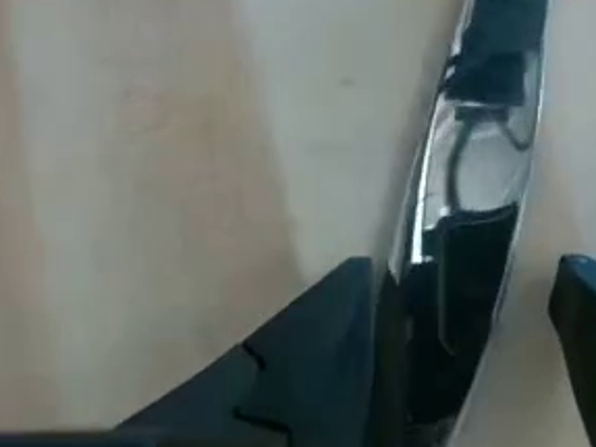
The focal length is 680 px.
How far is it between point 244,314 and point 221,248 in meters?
0.011

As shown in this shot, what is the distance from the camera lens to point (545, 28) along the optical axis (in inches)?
3.83

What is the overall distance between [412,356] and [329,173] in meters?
0.030

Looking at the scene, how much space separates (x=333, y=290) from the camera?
9.1 centimetres

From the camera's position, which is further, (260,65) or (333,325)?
(260,65)

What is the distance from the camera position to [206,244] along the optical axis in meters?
0.107

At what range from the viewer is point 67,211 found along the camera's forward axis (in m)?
0.112

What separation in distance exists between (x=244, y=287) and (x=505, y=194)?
0.135ft

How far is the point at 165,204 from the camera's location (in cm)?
10.9

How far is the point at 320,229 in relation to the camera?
0.103 m

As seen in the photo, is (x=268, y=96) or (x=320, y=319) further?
(x=268, y=96)

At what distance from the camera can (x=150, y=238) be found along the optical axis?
0.109 m

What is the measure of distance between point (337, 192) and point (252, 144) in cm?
1.5

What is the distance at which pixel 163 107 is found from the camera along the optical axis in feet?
0.363

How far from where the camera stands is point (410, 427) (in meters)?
0.096

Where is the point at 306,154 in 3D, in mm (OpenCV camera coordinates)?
(2, -11, 105)

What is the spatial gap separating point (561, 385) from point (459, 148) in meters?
0.037

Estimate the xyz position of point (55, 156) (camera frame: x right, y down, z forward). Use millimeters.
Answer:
(-37, -11, 114)

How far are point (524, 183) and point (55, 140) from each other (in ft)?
0.240

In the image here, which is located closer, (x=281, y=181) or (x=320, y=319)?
(x=320, y=319)

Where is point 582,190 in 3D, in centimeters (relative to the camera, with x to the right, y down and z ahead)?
(4.2, -0.5, 9.6)
